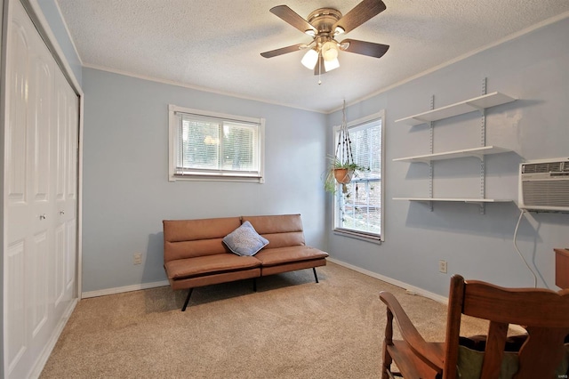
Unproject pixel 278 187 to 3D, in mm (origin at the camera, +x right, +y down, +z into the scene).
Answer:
(-88, -34, 4066)

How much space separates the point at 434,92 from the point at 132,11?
2.94 meters

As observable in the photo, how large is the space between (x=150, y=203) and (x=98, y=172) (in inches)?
24.7

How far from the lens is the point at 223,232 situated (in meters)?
3.32

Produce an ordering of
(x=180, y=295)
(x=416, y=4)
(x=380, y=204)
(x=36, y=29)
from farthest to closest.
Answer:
(x=380, y=204) → (x=180, y=295) → (x=416, y=4) → (x=36, y=29)

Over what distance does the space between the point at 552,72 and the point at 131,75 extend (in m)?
4.04

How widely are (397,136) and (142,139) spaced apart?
10.2ft

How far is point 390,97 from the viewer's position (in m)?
3.41

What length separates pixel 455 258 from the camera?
2717mm

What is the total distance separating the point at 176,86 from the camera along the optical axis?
336 cm

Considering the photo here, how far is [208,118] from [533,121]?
336cm

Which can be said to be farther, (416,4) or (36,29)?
(416,4)

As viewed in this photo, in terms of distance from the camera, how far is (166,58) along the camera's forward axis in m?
2.75

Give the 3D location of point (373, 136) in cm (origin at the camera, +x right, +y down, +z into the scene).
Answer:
(125, -74, 374)

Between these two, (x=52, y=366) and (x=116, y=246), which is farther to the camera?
(x=116, y=246)

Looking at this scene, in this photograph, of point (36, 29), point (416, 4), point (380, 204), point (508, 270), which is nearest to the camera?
point (36, 29)

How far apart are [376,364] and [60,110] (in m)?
3.01

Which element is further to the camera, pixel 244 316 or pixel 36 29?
pixel 244 316

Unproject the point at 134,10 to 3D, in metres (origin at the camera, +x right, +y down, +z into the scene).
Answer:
(-1.14, -1.36, 2.03)

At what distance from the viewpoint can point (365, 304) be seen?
8.88ft

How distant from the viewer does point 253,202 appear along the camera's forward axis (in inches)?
152

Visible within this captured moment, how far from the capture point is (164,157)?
328cm

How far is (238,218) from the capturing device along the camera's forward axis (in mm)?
3523
